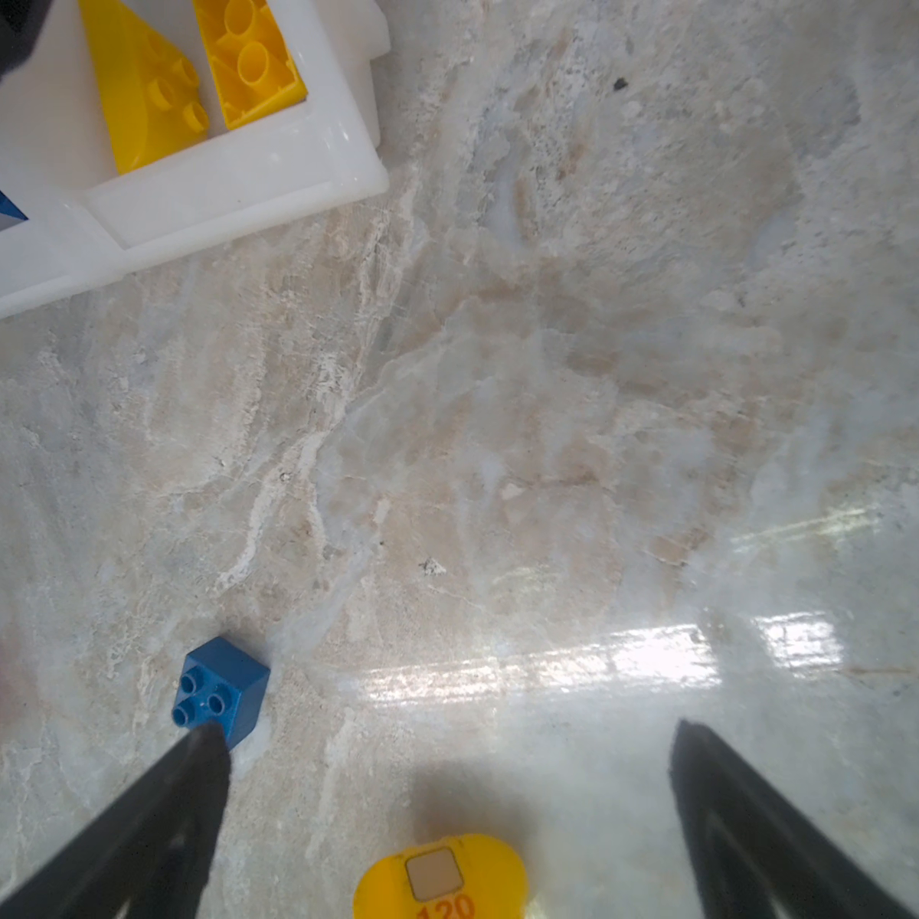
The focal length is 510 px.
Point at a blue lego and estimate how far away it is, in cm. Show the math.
Position in the image: (220, 687)
Edges: (182, 674), (260, 707)
Size in pixels = sqrt((260 - 182)^2 + (707 - 674)^2) = 85 px
True size ≈ 3.6 cm
Distance = focal length * true size / size in pixels = 510 * 3.6 / 85 = 21.6 cm
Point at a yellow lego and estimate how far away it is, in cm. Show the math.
Position in the image: (144, 71)
Edges: (98, 87), (191, 64)
Size in pixels = sqrt((191 - 98)^2 + (87 - 64)^2) = 96 px
True size ≈ 3.4 cm
Distance = focal length * true size / size in pixels = 510 * 3.4 / 96 = 18.1 cm
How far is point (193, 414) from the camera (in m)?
0.23
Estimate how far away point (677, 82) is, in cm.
15.8
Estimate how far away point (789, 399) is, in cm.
15.6
